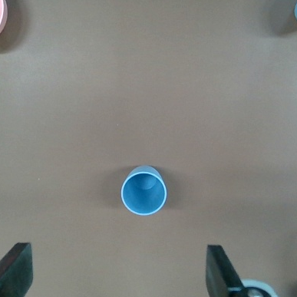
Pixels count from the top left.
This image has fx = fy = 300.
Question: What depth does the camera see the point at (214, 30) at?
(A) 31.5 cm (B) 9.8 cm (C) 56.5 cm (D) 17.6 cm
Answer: (C) 56.5 cm

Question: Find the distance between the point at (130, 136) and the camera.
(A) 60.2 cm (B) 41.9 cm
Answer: (A) 60.2 cm

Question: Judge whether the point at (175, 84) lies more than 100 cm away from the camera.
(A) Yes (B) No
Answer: (B) No

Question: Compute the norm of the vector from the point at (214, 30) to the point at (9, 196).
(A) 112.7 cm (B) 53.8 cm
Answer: (B) 53.8 cm

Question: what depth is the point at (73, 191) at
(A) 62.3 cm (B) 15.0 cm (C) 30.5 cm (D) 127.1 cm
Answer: (A) 62.3 cm

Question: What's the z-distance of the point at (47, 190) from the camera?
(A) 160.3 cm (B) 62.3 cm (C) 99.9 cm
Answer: (B) 62.3 cm

